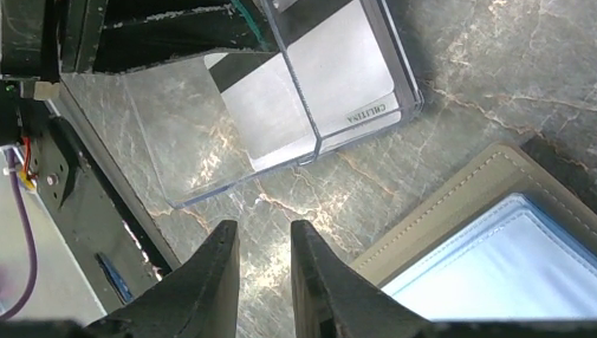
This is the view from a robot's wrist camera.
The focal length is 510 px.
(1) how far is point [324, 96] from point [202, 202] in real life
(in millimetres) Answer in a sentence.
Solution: As the crow flies, point [202, 202] to point [324, 96] is 135 millimeters.
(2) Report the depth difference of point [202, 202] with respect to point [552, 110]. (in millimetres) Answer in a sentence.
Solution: The distance from the camera to point [202, 202] exceeds that to point [552, 110] by 145 millimeters.
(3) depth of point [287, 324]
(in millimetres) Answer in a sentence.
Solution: From the viewpoint of this photo, point [287, 324] is 283 millimeters away.
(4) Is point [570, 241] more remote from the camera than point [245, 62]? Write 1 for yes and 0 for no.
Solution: 0
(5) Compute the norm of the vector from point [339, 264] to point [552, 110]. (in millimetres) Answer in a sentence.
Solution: In the real scene, point [339, 264] and point [552, 110] are separated by 98 millimeters, point to point.
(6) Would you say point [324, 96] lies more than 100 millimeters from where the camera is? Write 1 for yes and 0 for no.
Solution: 1
